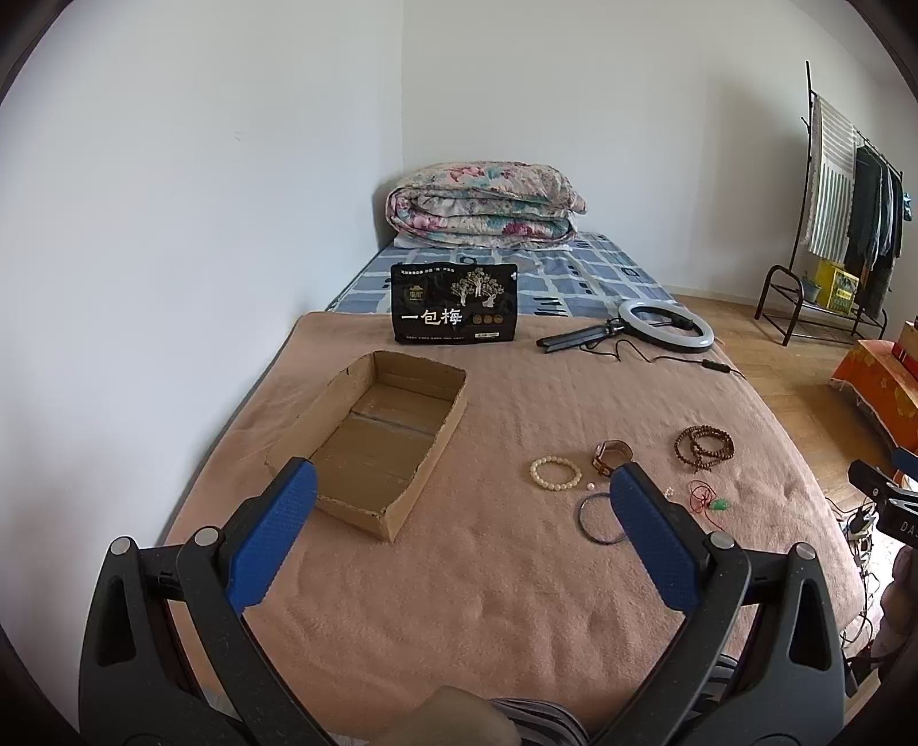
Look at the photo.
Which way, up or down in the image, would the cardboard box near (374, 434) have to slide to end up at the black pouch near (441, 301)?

Up.

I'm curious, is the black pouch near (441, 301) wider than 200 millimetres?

Nope.

